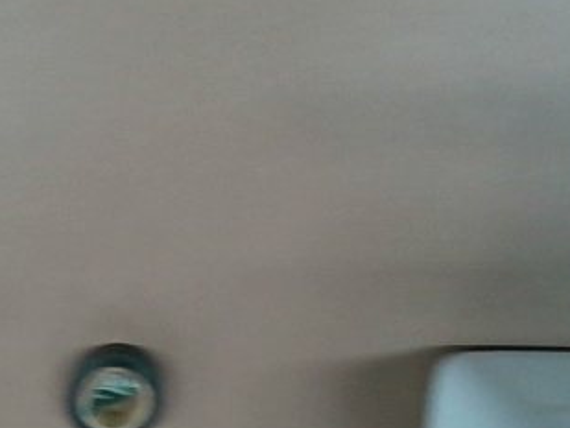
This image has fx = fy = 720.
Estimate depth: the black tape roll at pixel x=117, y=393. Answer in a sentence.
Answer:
In this image, the depth of the black tape roll at pixel x=117, y=393 is roughly 36.6 cm.
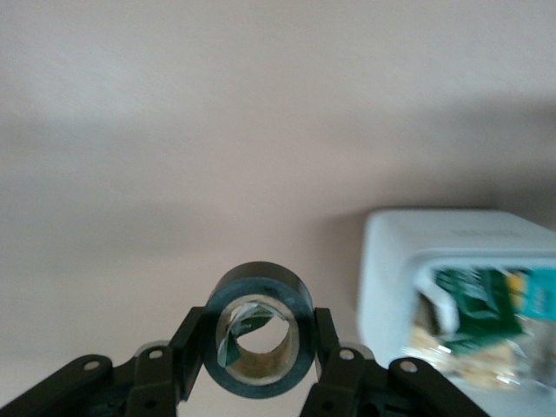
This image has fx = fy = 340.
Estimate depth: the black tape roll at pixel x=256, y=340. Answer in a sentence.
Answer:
In this image, the depth of the black tape roll at pixel x=256, y=340 is roughly 37.1 cm.
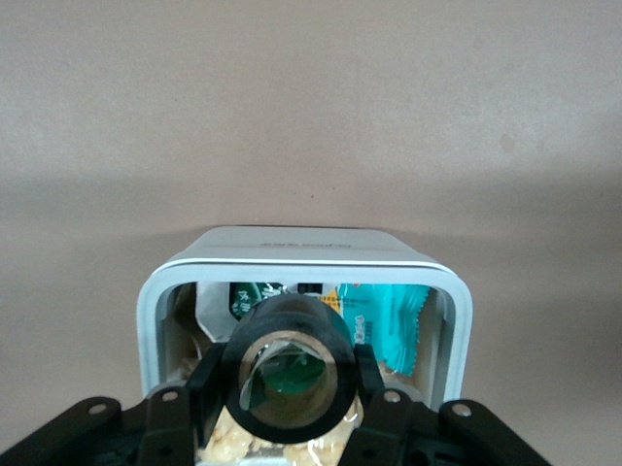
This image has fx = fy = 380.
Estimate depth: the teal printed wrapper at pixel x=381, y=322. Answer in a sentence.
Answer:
In this image, the depth of the teal printed wrapper at pixel x=381, y=322 is roughly 17.5 cm.
